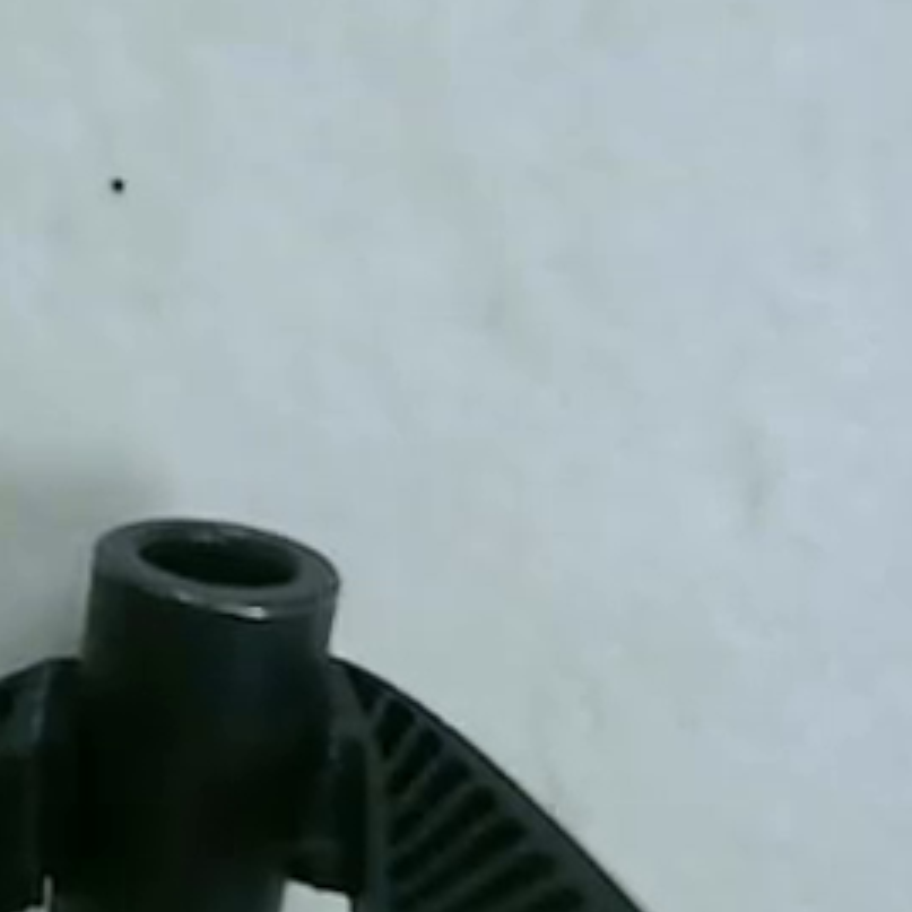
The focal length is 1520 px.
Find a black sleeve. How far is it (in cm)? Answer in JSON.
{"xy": [184, 842], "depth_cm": 12.6}
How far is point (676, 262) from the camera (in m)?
0.17
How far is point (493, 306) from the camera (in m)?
0.17
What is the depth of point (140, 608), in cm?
12.2
